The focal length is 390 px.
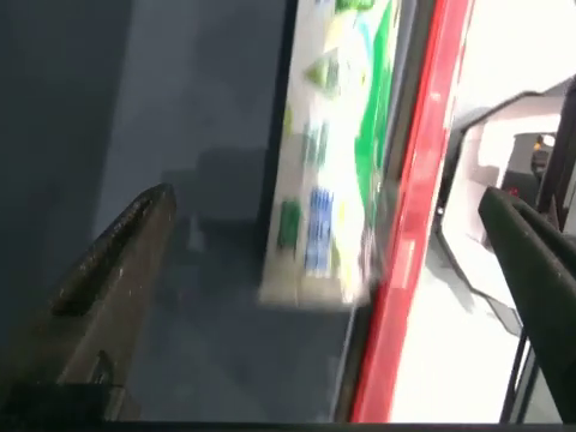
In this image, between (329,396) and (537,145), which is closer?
(329,396)

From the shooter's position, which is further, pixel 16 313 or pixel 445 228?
pixel 445 228

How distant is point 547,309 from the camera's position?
0.305 ft

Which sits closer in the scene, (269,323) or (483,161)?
(269,323)

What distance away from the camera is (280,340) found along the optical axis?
0.614 ft

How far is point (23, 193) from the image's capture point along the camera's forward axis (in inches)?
8.59

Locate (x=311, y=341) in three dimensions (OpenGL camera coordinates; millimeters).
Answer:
(11, -59, -184)

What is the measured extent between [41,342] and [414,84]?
0.175m

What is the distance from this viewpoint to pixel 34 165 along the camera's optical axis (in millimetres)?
218

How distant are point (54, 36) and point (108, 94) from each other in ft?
0.163

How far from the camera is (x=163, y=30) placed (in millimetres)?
205

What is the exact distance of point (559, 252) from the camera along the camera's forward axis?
3.83 inches

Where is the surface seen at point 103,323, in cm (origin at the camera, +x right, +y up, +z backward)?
(-3.8, -2.2, -8.2)

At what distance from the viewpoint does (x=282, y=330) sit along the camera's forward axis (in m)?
0.187

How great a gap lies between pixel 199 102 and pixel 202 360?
0.129 metres

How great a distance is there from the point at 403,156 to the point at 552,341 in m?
0.109

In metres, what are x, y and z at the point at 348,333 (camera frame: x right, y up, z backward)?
(0.029, -0.056, -0.185)

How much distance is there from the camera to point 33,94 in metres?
0.221

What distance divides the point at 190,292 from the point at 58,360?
0.416 feet

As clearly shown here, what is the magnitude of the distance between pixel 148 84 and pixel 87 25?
5.1cm

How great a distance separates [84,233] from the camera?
0.688 ft
